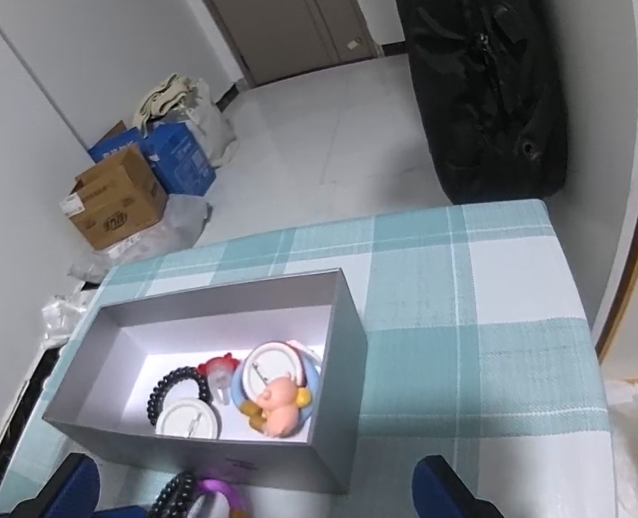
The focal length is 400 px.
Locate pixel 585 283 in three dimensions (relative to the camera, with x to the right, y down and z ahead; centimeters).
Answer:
(30.8, 0.9, 38.6)

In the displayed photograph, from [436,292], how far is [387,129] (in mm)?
1275

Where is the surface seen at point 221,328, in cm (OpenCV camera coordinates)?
(-6.3, 4.5, 25.1)

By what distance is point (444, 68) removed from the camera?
0.365 metres

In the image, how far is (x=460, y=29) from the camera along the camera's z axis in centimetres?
31.9

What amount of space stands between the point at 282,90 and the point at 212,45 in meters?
0.575

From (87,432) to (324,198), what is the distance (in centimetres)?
105.1

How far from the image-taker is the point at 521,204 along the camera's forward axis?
0.952 ft

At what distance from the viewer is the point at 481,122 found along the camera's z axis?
386mm

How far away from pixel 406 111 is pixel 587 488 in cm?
154.4

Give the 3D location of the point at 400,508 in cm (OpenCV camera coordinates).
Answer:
(4.3, 11.3, 15.8)

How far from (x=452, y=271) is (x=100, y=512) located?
0.268 meters

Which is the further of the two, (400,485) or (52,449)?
(52,449)

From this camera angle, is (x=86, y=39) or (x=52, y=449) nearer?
(x=52, y=449)

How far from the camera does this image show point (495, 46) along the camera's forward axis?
0.317 metres

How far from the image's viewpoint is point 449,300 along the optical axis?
9.67 inches

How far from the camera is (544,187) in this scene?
412 millimetres

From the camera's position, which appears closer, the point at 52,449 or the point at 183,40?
the point at 52,449

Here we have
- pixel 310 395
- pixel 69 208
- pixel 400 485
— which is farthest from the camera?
pixel 69 208

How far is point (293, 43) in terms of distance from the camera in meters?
2.217

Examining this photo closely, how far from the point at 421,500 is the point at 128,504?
20.0 cm

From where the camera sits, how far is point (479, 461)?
164mm

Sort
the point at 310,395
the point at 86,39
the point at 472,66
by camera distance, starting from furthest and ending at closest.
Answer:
the point at 86,39 > the point at 472,66 > the point at 310,395
